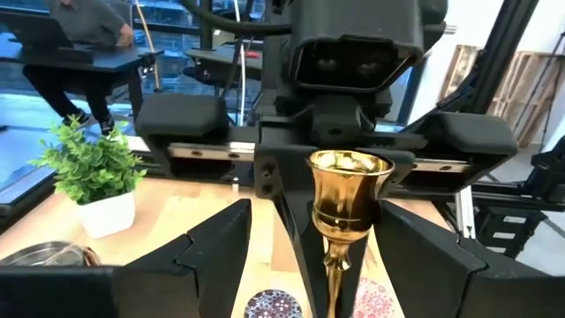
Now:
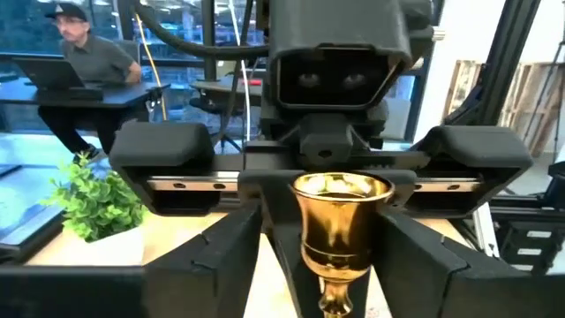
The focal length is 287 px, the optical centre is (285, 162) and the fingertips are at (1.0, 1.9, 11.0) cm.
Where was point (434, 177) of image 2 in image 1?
[430, 158]
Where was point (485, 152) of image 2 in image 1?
[478, 139]
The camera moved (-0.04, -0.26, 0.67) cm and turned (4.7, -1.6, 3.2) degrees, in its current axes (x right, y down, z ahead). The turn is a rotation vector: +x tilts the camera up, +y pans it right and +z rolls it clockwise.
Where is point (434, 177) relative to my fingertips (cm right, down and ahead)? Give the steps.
Match in image 1: (430, 158)
Lens distortion: small
With the camera's turn undone = (430, 158) rotated by (-4.7, 1.6, -3.2) degrees = (441, 173)
Shift in x = 441 − 434 = 7 px, too small to triangulate
Depth ≈ 14.3 cm
Right of the camera = (x − centre x) × depth / focal length = (434 − 285) × 14.3 / 287 = 7.4 cm
Down from the camera = (y − centre y) × depth / focal length = (177 − 162) × 14.3 / 287 = 0.7 cm
Offset = (right, down, depth) − fingertips = (7.4, 0.7, 14.3) − (1.0, 1.9, 11.0) = (6.4, -1.2, 3.3) cm
Between the fingers? no
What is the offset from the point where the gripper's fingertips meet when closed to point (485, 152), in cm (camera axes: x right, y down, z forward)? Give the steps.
Match in image 1: (478, 139)
Lens distortion: small, but the point shifts too little to triangulate reliably
Depth ≈ 12.7 cm
Right of the camera ≈ 9.0 cm
Down from the camera ≈ -0.4 cm
Offset = (right, down, depth) − fingertips = (9.0, -0.4, 12.7) − (1.0, 1.9, 11.0) = (8.0, -2.3, 1.7) cm
Between the fingers? no
